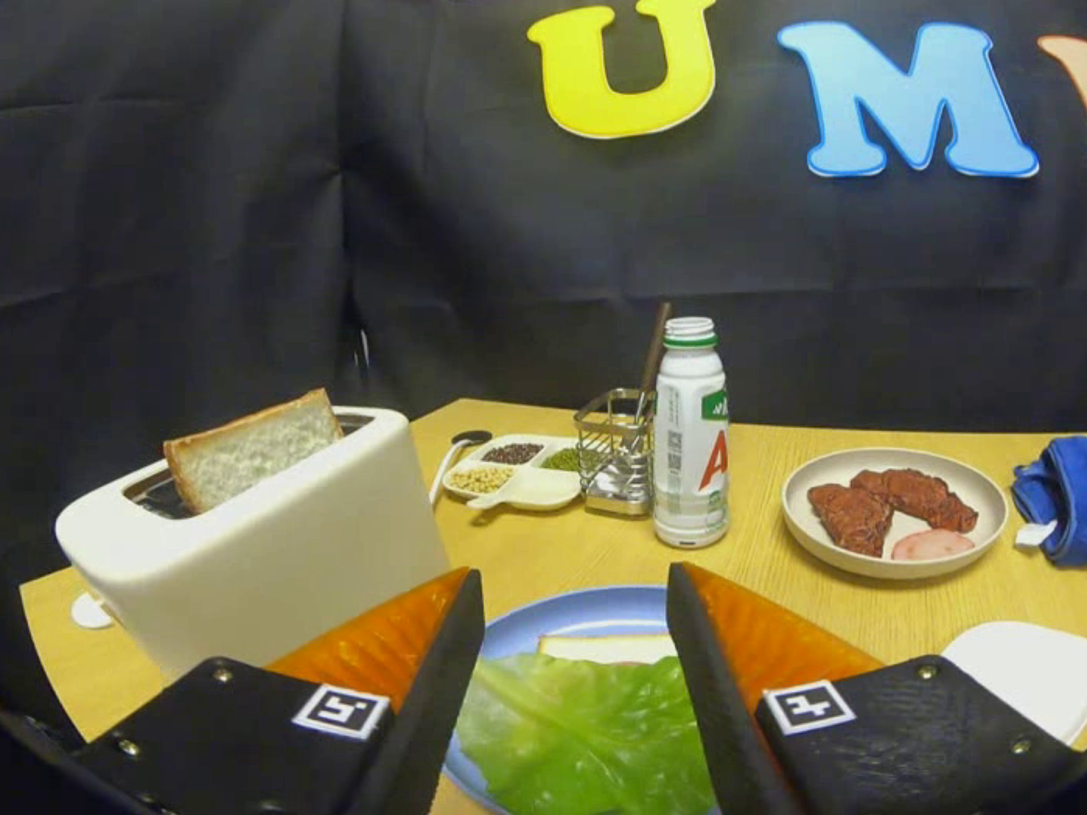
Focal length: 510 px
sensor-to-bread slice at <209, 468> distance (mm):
193
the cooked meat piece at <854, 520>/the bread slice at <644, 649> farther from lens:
cooked meat piece
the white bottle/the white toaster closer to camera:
white toaster
